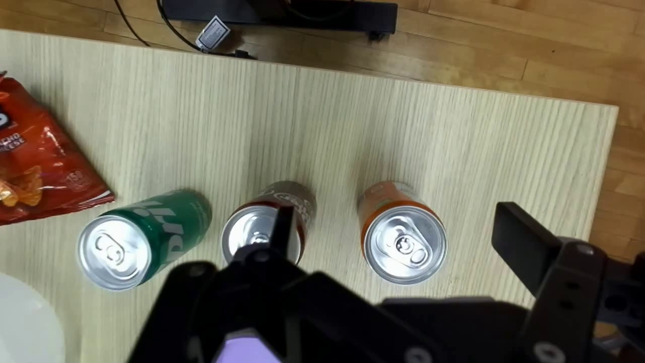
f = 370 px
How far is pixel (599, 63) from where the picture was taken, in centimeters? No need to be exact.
100
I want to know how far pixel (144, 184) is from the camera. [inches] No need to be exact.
14
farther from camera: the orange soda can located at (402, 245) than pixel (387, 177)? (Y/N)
N
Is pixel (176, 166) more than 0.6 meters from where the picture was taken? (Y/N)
N
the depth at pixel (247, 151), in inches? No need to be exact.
14
